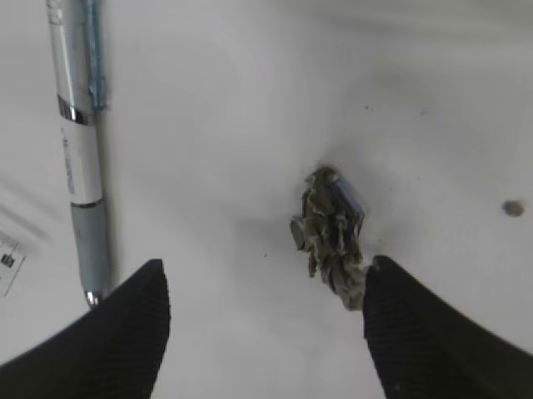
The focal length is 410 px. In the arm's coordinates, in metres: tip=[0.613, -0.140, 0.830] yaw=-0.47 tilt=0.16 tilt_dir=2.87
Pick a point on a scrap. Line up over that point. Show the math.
Scrap: pixel (331, 233)
Going straight down, the gripper lands at: (278, 204)
Gap right in the picture: about 0.020 m
Gap up in the picture: about -0.001 m
Picture right, in the arm's axes = (cos(yaw), sin(yaw)) = (cos(-0.47), sin(-0.47)) = (0.892, -0.453)
Picture up, in the arm's axes = (-sin(yaw), cos(yaw)) = (0.453, 0.892)
Move = gap right * picture right + gap up * picture up = 0.020 * (0.892, -0.453) + (-0.001) * (0.453, 0.892) = (0.017, -0.010) m
New position = tip + move = (0.613, -0.140) + (0.017, -0.010) = (0.630, -0.150) m
Distance to move = sqrt(0.017^2 + (-0.010)^2) = 0.01972 m
Lined up already (within 0.02 m)? 0.01972 < 0.02, so yes
